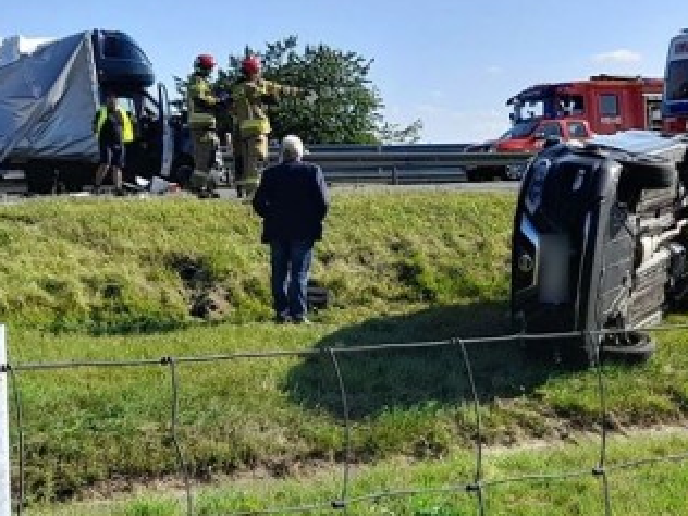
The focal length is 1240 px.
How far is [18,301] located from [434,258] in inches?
178

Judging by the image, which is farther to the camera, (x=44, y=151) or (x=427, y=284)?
(x=44, y=151)

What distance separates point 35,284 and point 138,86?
8.92m

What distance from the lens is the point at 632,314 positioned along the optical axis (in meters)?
9.62

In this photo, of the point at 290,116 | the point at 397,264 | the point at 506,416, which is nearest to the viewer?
the point at 506,416

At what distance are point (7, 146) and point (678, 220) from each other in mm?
11322

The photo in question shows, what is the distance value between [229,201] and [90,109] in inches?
220

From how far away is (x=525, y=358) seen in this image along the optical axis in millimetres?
9520

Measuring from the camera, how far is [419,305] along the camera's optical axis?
12.8 m

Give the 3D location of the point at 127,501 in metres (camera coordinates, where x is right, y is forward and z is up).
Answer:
(-1.18, 6.94, -1.34)

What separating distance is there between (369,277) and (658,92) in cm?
1700

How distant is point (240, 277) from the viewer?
12647 mm

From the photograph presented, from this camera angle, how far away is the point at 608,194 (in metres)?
8.75

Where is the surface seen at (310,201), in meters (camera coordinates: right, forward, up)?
(-0.29, 11.00, 0.50)

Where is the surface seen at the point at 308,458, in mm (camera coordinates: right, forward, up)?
(-219, 7784, -1246)

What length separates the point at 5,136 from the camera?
18.9m

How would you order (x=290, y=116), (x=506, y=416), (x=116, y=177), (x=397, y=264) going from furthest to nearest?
(x=290, y=116) → (x=116, y=177) → (x=397, y=264) → (x=506, y=416)

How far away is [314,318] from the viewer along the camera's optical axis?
12021 mm

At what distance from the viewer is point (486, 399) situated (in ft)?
28.8

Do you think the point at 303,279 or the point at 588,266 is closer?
the point at 588,266

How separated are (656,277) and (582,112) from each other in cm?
1740

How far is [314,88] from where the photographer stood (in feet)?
180

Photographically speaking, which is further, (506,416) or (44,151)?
(44,151)
